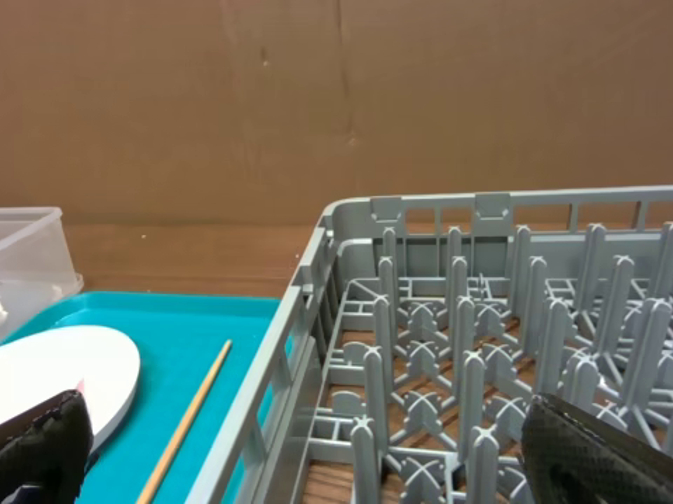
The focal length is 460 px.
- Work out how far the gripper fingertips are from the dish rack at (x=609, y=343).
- It's 12.5 inches.
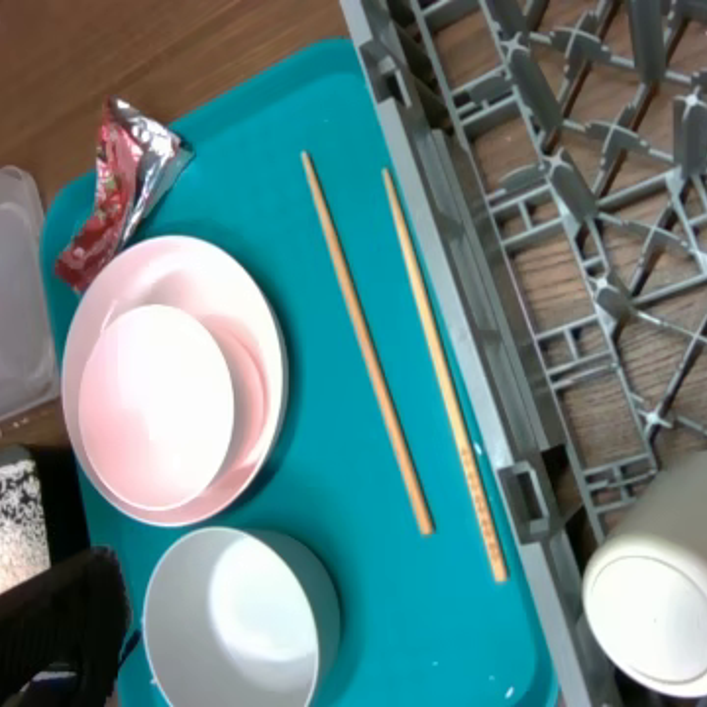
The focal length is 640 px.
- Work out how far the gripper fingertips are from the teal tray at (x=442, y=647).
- It's 11.3 inches.
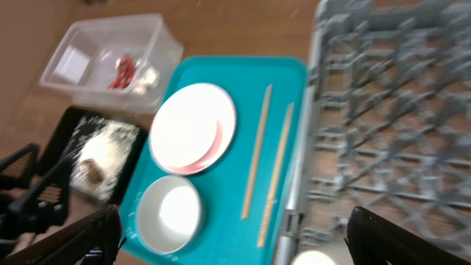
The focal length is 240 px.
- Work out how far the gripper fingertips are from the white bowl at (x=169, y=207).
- It's 14.7 inches.
